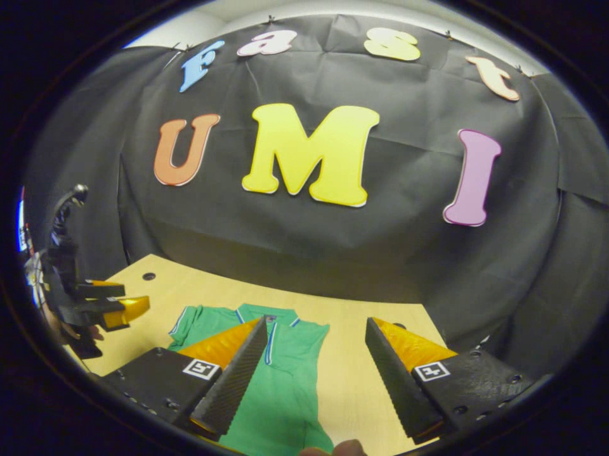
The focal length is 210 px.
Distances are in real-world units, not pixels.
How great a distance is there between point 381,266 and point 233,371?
54.1cm

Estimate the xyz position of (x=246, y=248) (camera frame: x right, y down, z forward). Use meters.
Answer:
(-0.176, 0.070, 0.595)

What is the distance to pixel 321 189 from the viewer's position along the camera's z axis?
0.507 meters

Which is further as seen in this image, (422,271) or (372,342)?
(422,271)

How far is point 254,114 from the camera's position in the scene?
0.499 metres

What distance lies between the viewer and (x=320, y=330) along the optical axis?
471 millimetres

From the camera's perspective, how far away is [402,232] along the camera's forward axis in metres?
0.488

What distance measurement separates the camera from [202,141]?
54.2 cm

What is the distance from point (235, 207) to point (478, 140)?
0.730 m

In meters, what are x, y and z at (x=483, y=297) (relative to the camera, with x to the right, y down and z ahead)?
(0.597, 0.267, 0.444)

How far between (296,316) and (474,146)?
0.732m

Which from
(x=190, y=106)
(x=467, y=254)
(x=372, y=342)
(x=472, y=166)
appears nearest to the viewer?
(x=372, y=342)

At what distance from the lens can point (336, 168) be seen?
48.6cm

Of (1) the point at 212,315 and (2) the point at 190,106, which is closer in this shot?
(1) the point at 212,315

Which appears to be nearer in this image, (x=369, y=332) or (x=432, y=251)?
(x=369, y=332)

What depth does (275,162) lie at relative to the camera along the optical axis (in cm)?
52.1

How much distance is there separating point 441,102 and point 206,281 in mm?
996

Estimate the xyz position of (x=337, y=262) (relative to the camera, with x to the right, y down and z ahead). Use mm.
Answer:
(91, 110, 559)

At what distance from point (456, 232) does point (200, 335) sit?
740 mm

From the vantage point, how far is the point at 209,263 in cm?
65.6

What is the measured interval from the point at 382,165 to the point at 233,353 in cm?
50.6

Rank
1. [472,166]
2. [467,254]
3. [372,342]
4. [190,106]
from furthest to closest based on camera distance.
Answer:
[190,106] → [467,254] → [472,166] → [372,342]

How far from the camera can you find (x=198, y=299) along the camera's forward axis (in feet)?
1.709
